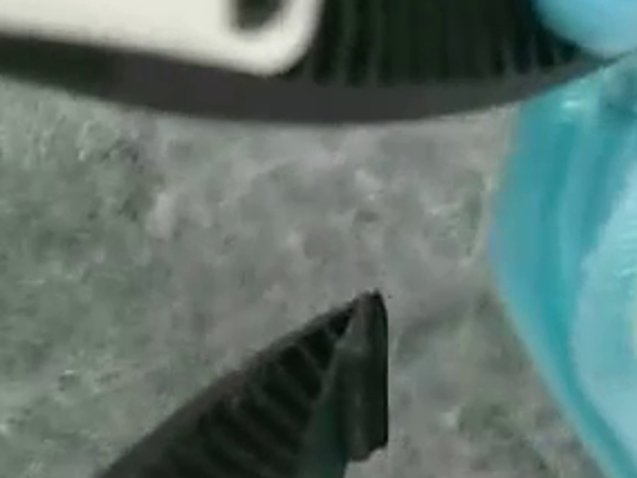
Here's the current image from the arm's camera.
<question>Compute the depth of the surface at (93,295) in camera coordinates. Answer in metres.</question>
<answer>The surface at (93,295) sits about 0.215 metres away.</answer>
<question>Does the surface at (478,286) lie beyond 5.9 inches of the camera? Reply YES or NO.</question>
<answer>YES.</answer>
